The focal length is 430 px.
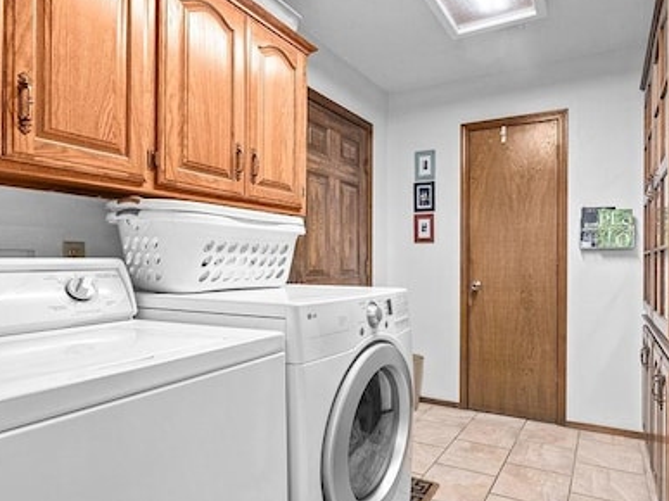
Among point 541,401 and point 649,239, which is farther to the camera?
point 541,401

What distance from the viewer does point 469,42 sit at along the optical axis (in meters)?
2.62

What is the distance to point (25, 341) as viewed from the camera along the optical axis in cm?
114

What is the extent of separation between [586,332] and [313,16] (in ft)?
8.51

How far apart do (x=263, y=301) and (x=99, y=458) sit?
56 cm

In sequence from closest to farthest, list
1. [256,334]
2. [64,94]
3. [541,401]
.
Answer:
[256,334] < [64,94] < [541,401]

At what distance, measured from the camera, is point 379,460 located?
1.54m

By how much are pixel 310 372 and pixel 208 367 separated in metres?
0.29

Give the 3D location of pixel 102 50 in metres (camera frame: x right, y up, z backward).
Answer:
(-0.65, 0.58, -1.40)

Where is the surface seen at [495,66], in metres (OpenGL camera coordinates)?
(1.15, 1.30, -2.93)

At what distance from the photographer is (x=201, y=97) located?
168 centimetres

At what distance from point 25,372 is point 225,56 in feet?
4.47

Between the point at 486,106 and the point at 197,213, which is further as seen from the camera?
the point at 486,106

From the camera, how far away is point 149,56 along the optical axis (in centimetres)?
152

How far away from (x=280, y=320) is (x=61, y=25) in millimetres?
990

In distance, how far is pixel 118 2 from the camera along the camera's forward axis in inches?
56.5

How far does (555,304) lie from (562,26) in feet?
5.74

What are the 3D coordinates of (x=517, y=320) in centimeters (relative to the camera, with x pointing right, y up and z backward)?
(134, -51, -294)

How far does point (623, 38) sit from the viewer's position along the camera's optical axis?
243cm

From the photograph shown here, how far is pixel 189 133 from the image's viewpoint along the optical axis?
1634 millimetres

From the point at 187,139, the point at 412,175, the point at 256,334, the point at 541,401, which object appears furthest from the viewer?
the point at 412,175

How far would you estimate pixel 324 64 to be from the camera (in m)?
2.87

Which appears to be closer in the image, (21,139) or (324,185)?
(21,139)
